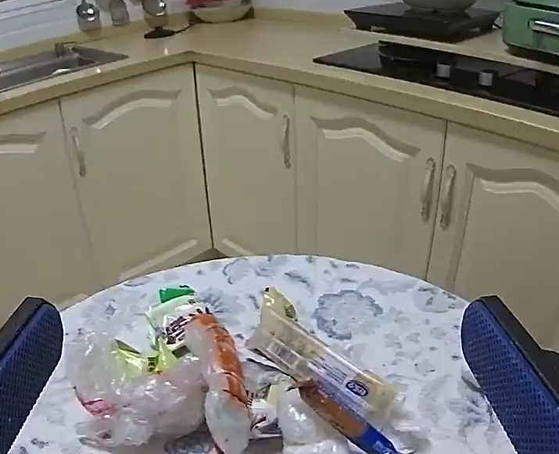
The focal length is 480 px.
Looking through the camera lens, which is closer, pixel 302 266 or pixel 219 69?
pixel 302 266

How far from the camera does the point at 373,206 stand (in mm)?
1095

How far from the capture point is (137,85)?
4.098 ft

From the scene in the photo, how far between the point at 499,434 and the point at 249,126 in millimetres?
1070

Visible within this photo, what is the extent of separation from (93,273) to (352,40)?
1045mm

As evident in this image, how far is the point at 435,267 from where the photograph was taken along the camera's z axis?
1034mm

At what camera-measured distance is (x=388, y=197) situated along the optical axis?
1.049m

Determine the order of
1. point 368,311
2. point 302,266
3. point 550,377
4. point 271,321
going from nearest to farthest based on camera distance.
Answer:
point 550,377 → point 271,321 → point 368,311 → point 302,266

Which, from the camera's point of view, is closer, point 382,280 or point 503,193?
point 382,280

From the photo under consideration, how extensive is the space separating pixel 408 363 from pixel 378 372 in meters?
0.033

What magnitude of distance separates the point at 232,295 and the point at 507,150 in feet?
1.869

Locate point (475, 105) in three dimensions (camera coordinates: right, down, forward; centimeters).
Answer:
(36.2, -21.2, 81.2)

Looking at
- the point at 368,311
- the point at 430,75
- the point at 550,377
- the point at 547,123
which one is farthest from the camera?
the point at 430,75

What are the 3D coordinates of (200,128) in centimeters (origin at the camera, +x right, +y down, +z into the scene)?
(-24.5, -30.3, 145.8)

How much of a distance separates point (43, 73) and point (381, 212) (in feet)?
3.242

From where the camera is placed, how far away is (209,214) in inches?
64.14

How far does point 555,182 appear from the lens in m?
0.752

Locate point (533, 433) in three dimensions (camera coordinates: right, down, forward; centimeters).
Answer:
(5.1, 4.4, 8.2)

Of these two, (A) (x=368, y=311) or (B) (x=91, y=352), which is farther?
(A) (x=368, y=311)

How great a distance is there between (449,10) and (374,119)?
32.3 cm

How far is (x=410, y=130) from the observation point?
0.935 metres

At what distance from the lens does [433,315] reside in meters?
0.500

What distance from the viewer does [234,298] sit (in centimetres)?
54.0
